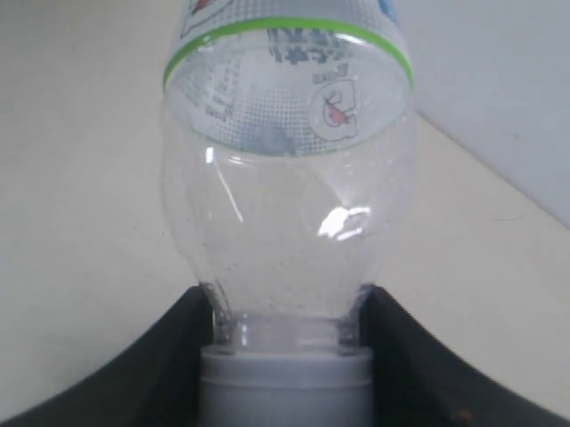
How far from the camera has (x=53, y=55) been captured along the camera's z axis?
0.294 m

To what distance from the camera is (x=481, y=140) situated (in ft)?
0.995

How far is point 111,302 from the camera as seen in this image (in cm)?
27.5

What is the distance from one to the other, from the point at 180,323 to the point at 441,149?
27.6 centimetres

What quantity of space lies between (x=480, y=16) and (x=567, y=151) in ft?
0.334

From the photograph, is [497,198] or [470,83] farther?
[497,198]

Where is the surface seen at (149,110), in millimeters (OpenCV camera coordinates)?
(-90, -58, 296)

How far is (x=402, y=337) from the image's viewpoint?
81 millimetres

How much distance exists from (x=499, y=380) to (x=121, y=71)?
328 millimetres

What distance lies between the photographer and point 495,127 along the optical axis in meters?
0.282

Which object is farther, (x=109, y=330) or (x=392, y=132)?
(x=392, y=132)

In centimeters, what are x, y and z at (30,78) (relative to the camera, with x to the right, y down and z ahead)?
(-16.5, -7.7, 28.9)

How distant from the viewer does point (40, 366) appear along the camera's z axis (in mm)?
265

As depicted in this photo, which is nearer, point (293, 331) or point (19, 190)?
point (293, 331)

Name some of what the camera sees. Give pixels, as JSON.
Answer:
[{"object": "green-white label", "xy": [276, 107]}]

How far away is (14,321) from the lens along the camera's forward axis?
0.876 feet

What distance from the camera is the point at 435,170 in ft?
1.036

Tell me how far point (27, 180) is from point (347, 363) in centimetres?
26.8
